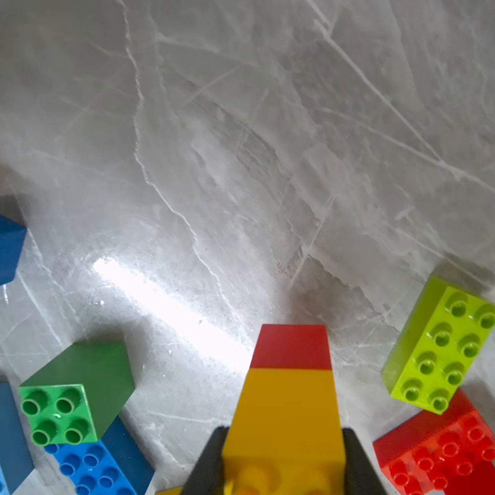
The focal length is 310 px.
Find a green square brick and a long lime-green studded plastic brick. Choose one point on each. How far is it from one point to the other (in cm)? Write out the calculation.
Green square brick: pixel (75, 396), depth ≈ 14.3 cm
Long lime-green studded plastic brick: pixel (453, 320), depth ≈ 15.5 cm
Difference in the image plane ≈ 18.6 cm
Depth difference = 15.5 - 14.3 = 1.2 cm
Total distance = √(difference in the image plane² + depth difference²) = √(18.6² + 1.2²) = 18.6 cm
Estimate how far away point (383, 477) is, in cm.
20.5
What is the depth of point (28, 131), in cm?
15.0
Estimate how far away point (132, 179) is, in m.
0.16
